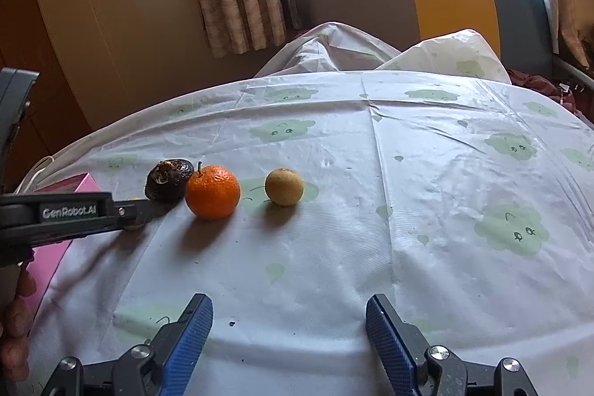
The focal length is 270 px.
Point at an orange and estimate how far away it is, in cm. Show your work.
Position in the image: (214, 191)
Opposite edges: (198, 216), (226, 169)
Size in the image = √((226 − 198)² + (216 − 169)²) = 55 px
Real size ≈ 3.7 cm
Distance from the camera = focal length × real size ÷ size in the image = 270 × 3.7 ÷ 55 = 18.2 cm
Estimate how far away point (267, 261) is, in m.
0.155
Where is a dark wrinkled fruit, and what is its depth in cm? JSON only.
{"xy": [167, 179], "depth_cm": 20.6}
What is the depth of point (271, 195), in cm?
17.9
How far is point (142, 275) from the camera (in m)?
0.164
